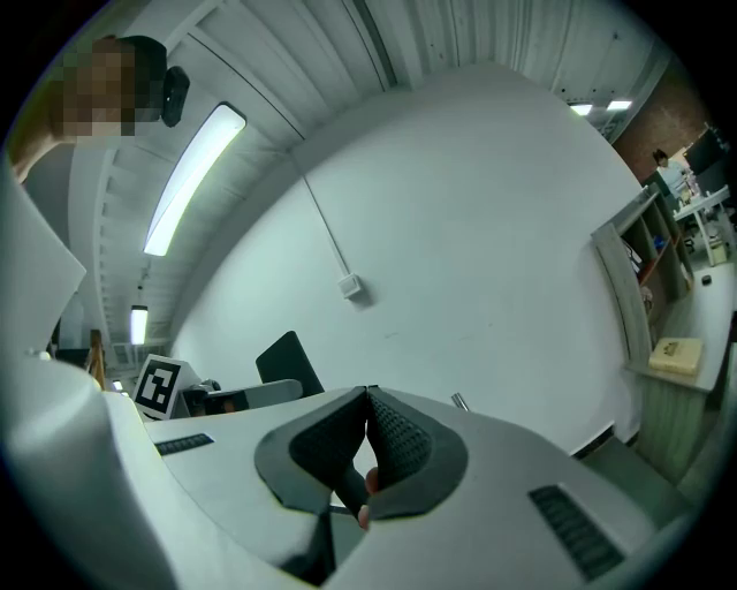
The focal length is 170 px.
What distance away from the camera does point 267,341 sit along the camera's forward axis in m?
0.988

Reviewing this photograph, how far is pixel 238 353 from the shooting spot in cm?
109.8

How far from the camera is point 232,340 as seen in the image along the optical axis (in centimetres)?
114.2

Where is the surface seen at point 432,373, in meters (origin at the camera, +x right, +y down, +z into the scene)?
(0.259, 0.320, 0.648)

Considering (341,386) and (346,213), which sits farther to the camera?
(346,213)

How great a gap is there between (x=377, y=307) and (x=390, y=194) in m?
0.566

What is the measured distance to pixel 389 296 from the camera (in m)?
0.747

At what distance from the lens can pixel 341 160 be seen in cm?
94.0

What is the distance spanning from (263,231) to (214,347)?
1.154 m

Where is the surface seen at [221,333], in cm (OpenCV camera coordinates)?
(-126.2, 32.9, 121.5)

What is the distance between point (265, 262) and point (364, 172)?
2.780ft

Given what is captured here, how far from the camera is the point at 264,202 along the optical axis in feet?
3.834

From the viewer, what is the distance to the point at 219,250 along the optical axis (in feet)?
4.509

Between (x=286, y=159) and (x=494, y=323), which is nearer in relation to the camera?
(x=494, y=323)

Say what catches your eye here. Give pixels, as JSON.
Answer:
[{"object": "wand", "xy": [460, 400]}, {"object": "long tube light", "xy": [189, 179]}]

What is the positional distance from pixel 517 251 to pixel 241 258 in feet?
5.710

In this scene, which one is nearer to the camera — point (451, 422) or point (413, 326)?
point (451, 422)

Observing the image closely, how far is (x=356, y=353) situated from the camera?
772 millimetres
